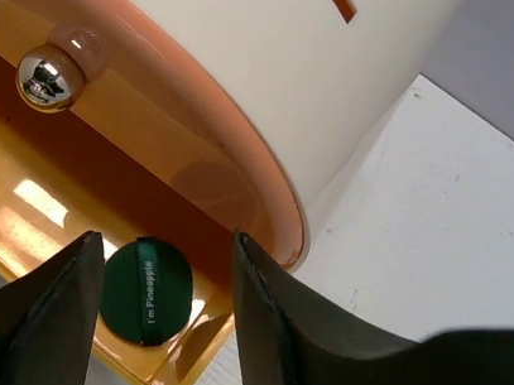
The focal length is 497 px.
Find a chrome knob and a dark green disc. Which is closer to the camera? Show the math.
Chrome knob: pixel (40, 81), depth ~ 16.4 cm
Dark green disc: pixel (147, 289), depth ~ 25.3 cm
Depths: 16.4 < 25.3
Answer: chrome knob
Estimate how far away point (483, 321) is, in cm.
39.0
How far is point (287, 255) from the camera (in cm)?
18.8
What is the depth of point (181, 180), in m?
0.189
